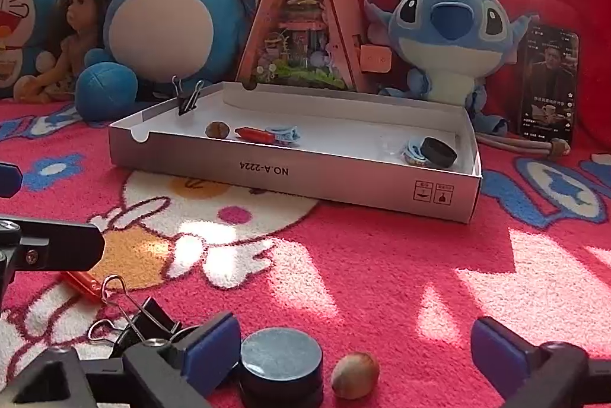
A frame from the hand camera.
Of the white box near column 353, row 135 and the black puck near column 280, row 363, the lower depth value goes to the black puck.
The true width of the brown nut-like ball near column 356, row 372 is 1.8 centimeters.
